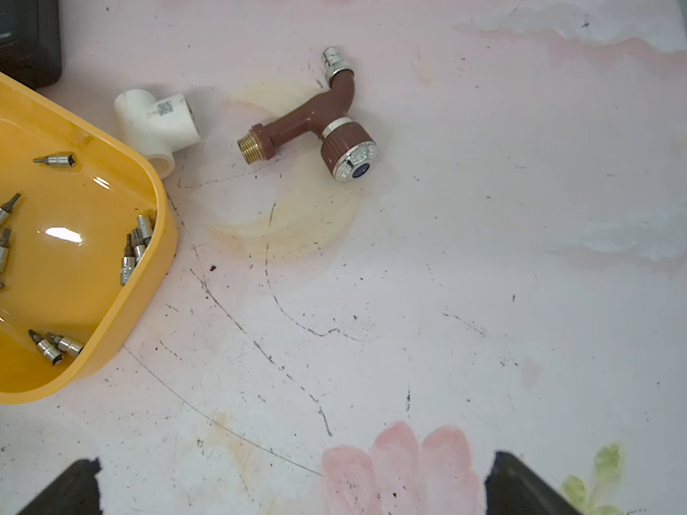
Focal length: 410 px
[request] How far left or right, up or down, and forward or back must the fingertips move to reach the brown faucet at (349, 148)?
1: 4.1 cm to the right, 1.3 cm up and 23.0 cm forward
2: 4.1 cm to the left, 1.3 cm up and 23.0 cm forward
[reply] 1: 4.1 cm to the right, 1.3 cm up and 23.0 cm forward
[request] How far forward of the tool tip is the white pipe fitting, along the tool axis?
1: 62.9 cm
2: 25.2 cm
3: 39.8 cm
4: 99.3 cm
[reply] 2: 25.2 cm
[request] Looking at the gripper, is the white pipe fitting off to its left or its right?
1: right
2: left
[reply] 2: left
[request] Up or down from the gripper's aim in the wrist cam: how far to the white pipe fitting?
1: 2.3 cm down
2: 2.3 cm up
[reply] 2: 2.3 cm up
